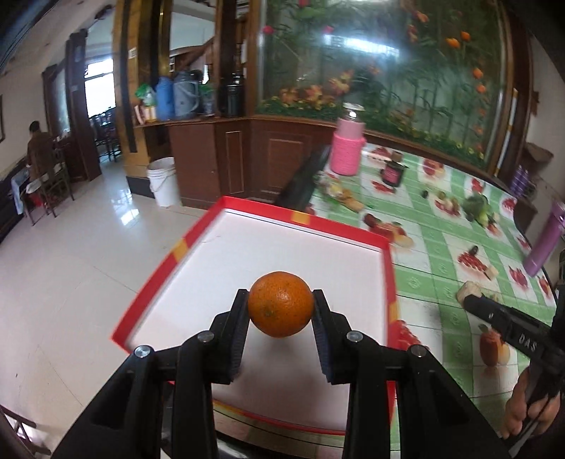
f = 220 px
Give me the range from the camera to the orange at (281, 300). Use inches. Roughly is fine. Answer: 4 in
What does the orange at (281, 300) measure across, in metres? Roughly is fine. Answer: 0.03 m
